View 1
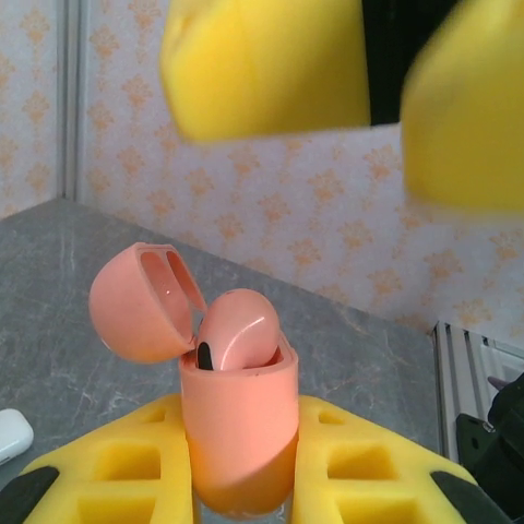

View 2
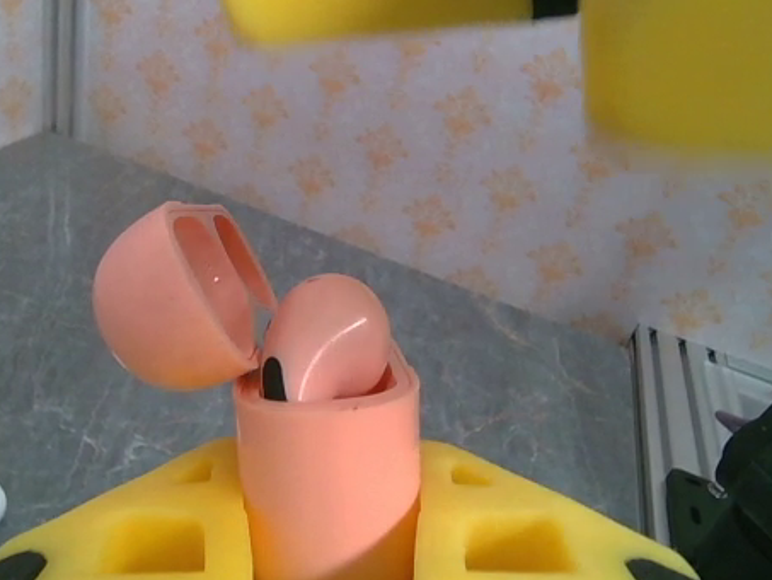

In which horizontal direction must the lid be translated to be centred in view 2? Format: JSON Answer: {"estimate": "right"}
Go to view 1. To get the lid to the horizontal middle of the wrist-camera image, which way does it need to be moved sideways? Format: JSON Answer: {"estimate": "right"}
